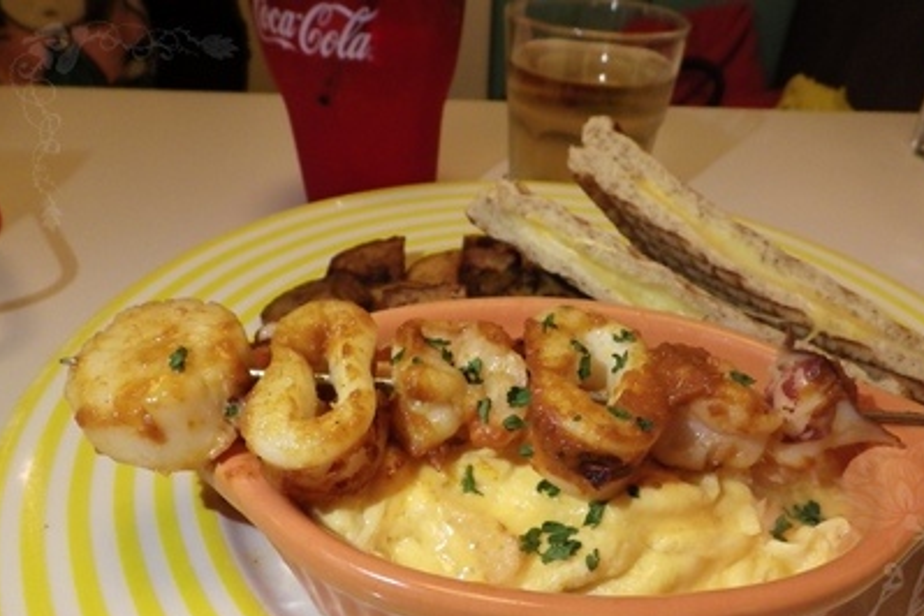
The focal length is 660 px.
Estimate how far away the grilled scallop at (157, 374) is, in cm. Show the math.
Edges: (65, 383), (248, 383)
Physical size ≈ 4.2 cm
Apparent size = 248 − 65 = 183 px
Distance from the camera = focal length × physical size ÷ apparent size = 660 × 4.2 ÷ 183 = 15.1 cm
